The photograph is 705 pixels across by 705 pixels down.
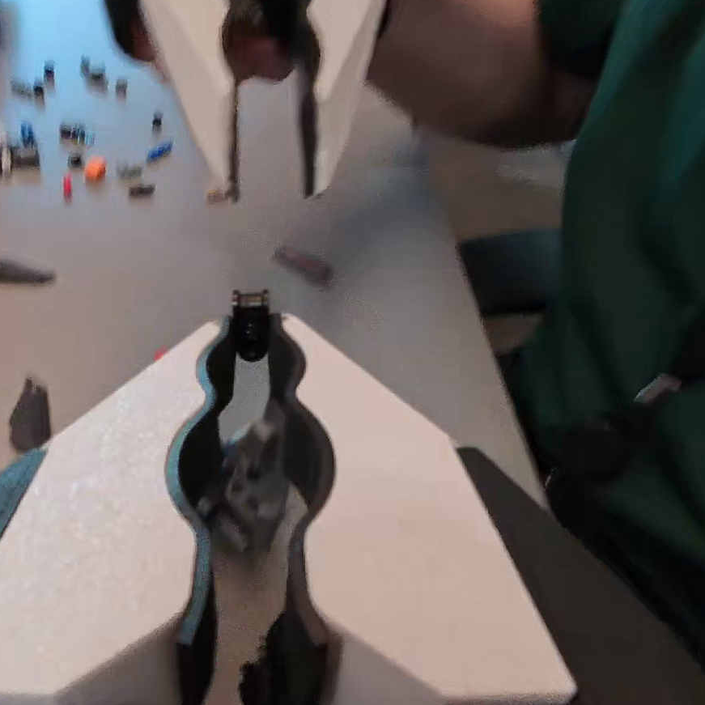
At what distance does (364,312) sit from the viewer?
14.54 inches

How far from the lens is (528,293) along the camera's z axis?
530 millimetres

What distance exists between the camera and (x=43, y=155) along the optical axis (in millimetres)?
391

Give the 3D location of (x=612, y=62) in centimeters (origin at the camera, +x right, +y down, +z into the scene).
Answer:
(12.4, -14.1, 35.6)

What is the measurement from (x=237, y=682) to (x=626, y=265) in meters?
0.251

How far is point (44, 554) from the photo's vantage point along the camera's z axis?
72mm

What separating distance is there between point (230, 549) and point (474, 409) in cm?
15.2

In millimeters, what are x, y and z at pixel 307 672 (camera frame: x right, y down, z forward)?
(-5, 36, 71)

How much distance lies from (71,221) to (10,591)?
328mm

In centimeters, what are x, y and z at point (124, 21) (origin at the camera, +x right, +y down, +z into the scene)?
(-7.8, -11.0, 21.7)

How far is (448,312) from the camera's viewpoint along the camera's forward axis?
0.391m

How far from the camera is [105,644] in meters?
0.063

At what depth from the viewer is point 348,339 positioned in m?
0.351

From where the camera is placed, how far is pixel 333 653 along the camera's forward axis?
6.7 centimetres

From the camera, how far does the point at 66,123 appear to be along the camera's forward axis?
1.390 ft
